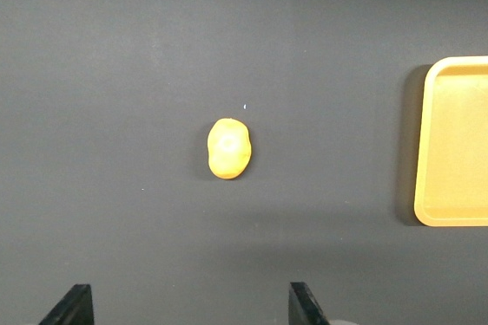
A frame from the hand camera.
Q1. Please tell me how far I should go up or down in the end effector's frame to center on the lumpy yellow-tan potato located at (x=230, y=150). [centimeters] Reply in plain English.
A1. The gripper's vertical error to the lumpy yellow-tan potato located at (x=230, y=150), expressed in its own frame, is 7 centimeters up.

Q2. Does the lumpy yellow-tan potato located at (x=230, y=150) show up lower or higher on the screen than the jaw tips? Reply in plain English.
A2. In the picture, the lumpy yellow-tan potato located at (x=230, y=150) appears higher than the jaw tips.

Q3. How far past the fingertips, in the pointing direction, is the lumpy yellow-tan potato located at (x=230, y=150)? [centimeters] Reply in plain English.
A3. The fingertips would come level with the lumpy yellow-tan potato located at (x=230, y=150) after a forward move of 35 centimeters.

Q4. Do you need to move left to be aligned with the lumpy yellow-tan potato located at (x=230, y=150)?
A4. no

